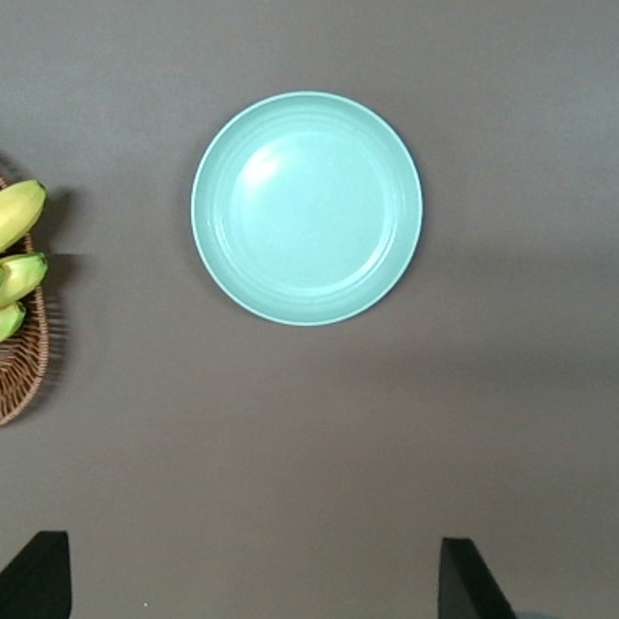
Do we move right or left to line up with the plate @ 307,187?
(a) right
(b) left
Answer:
(a) right
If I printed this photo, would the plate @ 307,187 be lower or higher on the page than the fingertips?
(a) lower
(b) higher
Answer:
(b) higher
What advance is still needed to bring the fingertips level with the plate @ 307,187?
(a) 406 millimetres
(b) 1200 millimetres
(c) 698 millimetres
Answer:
(a) 406 millimetres
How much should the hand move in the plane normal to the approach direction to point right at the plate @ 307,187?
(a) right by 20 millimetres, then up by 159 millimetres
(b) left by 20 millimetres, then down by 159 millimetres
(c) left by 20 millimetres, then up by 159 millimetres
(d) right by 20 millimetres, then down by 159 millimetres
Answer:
(a) right by 20 millimetres, then up by 159 millimetres
